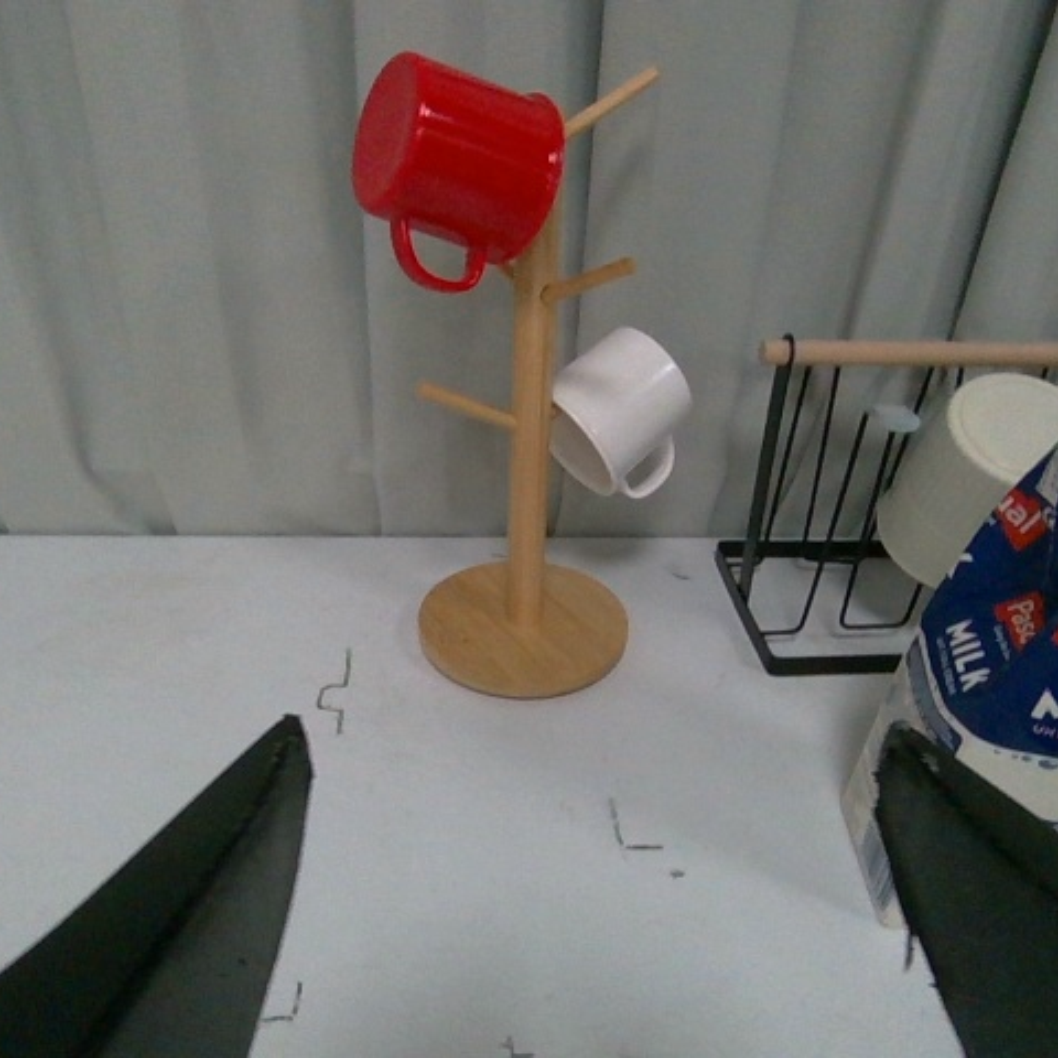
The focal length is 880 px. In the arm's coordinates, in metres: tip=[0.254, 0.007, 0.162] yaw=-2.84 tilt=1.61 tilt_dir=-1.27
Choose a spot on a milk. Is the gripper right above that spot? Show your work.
Milk: at (1056, 662)
Where the gripper would land: below the picture
Offset right in the picture ~ 0.172 m
Offset up in the picture ~ 0.146 m
Picture right, in the arm's axes = (cos(yaw), sin(yaw)) = (cos(-2.84), sin(-2.84)) = (-0.955, -0.297)
Picture up, in the arm's axes = (-sin(yaw), cos(yaw)) = (0.297, -0.955)
Move = offset right * picture right + offset up * picture up = 0.172 * (-0.955, -0.297) + 0.146 * (0.297, -0.955) = (-0.121, -0.191) m
Goal = tip + move = (0.254, 0.007) + (-0.121, -0.191) = (0.133, -0.184) m
Length of the move = sqrt((-0.121)**2 + (-0.191)**2) = 0.226 m
Lined up (within 0.02 m)? 0.226 >= 0.02, so no
